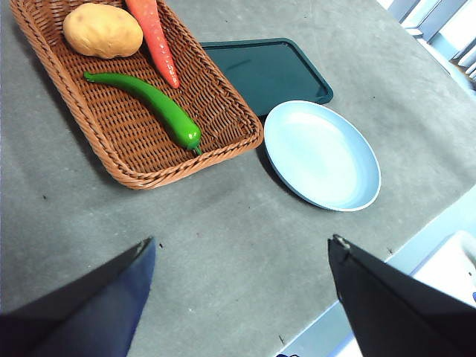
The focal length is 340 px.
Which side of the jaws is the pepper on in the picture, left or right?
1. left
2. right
1
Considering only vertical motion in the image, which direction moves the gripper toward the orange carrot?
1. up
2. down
1
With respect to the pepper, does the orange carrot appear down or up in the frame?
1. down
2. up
2
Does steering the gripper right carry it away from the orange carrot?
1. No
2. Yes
2
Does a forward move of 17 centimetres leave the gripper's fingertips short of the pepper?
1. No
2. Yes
2
